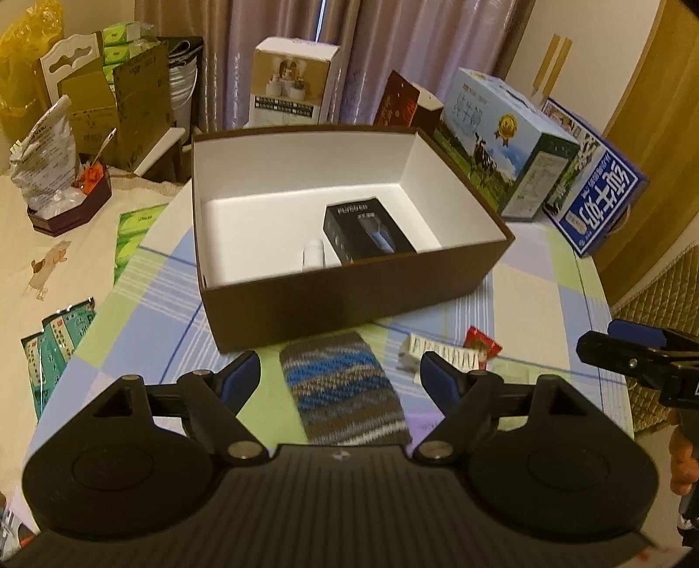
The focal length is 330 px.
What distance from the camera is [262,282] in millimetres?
246

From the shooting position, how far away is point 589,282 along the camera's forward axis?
20.25 inches

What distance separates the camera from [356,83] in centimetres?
128.2

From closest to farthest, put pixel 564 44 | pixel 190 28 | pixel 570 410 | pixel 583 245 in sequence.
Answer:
pixel 570 410 < pixel 583 245 < pixel 564 44 < pixel 190 28

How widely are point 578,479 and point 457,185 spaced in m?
0.435

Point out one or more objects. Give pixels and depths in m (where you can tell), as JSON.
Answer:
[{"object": "small white bottle", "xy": [313, 256], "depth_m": 0.393}, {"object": "dark red box", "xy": [402, 105], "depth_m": 0.504}, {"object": "brown box", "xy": [341, 302], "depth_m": 0.316}, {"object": "white product box", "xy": [293, 83], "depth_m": 0.481}, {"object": "blue carton", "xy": [599, 201], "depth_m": 0.483}, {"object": "white strip packet", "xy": [457, 355]}]

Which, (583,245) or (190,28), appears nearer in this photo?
(583,245)

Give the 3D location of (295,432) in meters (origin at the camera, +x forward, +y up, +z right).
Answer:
(0.287, -0.150, -0.044)

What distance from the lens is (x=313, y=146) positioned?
44.0 centimetres

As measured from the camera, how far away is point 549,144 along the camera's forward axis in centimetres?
41.8

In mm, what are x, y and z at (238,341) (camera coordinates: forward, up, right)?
(309, -64, -102)

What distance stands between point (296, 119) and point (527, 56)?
3.297ft

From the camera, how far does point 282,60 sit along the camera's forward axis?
0.448 m

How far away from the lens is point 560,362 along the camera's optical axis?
39.0 centimetres

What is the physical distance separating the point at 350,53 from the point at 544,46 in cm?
81.6

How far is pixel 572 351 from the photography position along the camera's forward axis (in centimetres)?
40.8

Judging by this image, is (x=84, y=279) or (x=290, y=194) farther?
(x=84, y=279)

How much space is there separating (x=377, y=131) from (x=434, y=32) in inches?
39.65
